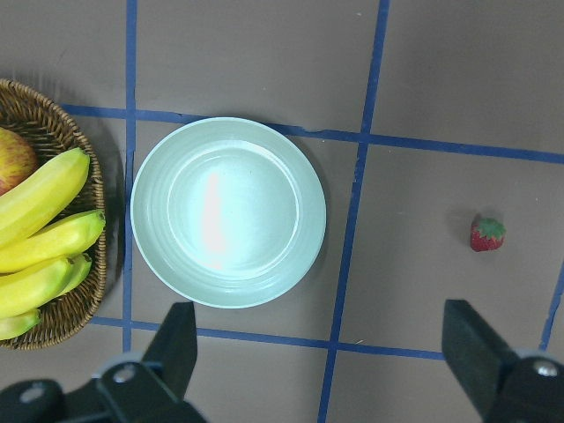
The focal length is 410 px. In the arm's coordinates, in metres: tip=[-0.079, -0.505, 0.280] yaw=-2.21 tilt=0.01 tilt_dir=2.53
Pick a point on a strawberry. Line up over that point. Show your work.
Strawberry: at (488, 233)
Where the gripper would land: (306, 193)
Gap right in the picture ~ 0.181 m
Gap up in the picture ~ -0.041 m
Picture right, in the arm's axes = (cos(yaw), sin(yaw)) = (cos(-2.21), sin(-2.21)) = (-0.597, -0.803)
Picture up, in the arm's axes = (-sin(yaw), cos(yaw)) = (0.803, -0.597)
Move = gap right * picture right + gap up * picture up = 0.181 * (-0.597, -0.803) + (-0.041) * (0.803, -0.597) = (-0.141, -0.121) m
Target = tip + move = (-0.079, -0.505) + (-0.141, -0.121) = (-0.220, -0.626) m
Length of the move = sqrt((-0.141)**2 + (-0.121)**2) = 0.186 m
Lined up before moving (within 0.02 m)? 0.186 >= 0.02, so no
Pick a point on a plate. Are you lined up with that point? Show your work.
Plate: at (227, 200)
Where the gripper would land: (306, 193)
Gap right in the picture ~ -0.082 m
Gap up in the picture ~ -0.007 m
Picture right, in the arm's axes = (cos(yaw), sin(yaw)) = (cos(-2.21), sin(-2.21)) = (-0.597, -0.803)
Picture up, in the arm's axes = (-sin(yaw), cos(yaw)) = (0.803, -0.597)
Move = gap right * picture right + gap up * picture up = -0.082 * (-0.597, -0.803) + (-0.007) * (0.803, -0.597) = (0.043, 0.070) m
Target = tip + move = (-0.079, -0.505) + (0.043, 0.070) = (-0.036, -0.435) m
Length of the move = sqrt(0.043**2 + 0.070**2) = 0.082 m
Lined up (within 0.02 m)? 0.082 >= 0.02, so no
